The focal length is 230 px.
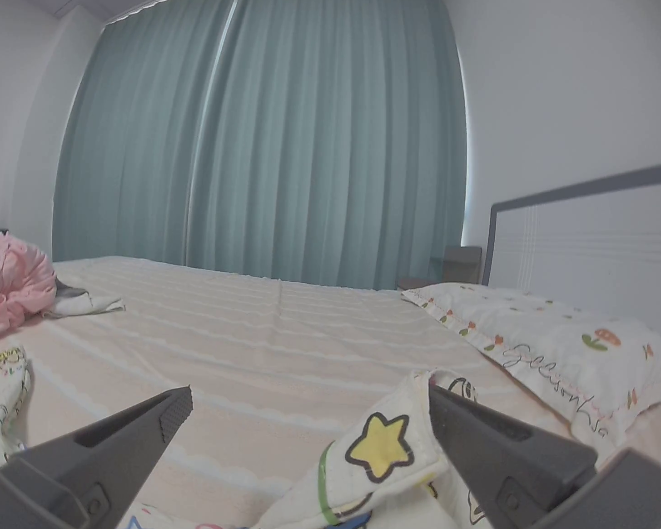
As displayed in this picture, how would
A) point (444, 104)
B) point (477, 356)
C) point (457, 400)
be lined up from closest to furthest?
point (457, 400), point (477, 356), point (444, 104)

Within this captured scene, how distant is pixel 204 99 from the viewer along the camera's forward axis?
3.941 ft

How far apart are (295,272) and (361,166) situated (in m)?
0.710

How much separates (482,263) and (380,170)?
73.1cm

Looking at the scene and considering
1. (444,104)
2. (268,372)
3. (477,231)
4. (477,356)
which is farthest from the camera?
(444,104)

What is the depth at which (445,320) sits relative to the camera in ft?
1.882

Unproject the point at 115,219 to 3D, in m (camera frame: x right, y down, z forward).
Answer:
(-1.503, -0.337, 1.233)

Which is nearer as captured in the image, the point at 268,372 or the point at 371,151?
the point at 268,372

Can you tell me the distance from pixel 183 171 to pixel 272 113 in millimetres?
661

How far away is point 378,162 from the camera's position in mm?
1294

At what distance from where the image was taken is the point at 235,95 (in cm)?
123.5

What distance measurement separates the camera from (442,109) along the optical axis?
4.222ft

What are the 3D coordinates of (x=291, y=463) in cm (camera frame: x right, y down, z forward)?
(-2.5, 15.2, 14.4)

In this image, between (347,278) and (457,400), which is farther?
(347,278)

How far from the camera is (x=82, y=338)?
0.719 feet

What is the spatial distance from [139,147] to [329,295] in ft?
5.407

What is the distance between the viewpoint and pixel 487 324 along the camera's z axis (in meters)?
0.431

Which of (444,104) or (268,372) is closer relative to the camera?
(268,372)

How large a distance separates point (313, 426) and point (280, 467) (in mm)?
57

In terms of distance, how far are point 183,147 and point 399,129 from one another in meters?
1.344

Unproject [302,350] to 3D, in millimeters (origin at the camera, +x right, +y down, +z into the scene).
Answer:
(-42, 135, 353)

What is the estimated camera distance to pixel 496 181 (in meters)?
1.018

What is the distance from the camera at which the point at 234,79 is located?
122.3cm
